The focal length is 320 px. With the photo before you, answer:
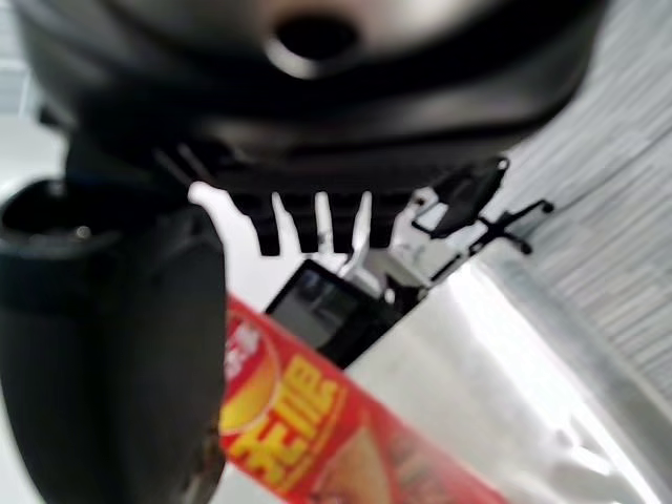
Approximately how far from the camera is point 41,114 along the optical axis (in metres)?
0.062

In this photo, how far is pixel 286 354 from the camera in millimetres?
141

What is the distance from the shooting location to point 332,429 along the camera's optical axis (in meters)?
0.134

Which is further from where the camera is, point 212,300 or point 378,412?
point 378,412

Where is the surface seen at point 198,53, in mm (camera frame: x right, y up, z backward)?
(-21, 33, -50)

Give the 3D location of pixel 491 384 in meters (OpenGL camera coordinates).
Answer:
(0.129, -0.100, -0.259)

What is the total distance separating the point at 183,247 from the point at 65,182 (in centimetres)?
2.3

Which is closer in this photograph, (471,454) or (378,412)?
(378,412)

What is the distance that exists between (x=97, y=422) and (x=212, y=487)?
5.5 centimetres

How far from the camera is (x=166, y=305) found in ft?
0.221

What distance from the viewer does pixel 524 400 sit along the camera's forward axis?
0.220 metres

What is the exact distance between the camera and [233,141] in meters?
0.060

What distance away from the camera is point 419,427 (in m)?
0.292

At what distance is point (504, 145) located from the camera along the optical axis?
0.065m

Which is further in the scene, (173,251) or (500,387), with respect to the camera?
(500,387)

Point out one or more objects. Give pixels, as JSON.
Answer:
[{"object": "can", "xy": [305, 419]}]

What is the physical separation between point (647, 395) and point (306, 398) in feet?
0.536

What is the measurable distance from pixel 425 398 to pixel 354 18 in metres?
0.334
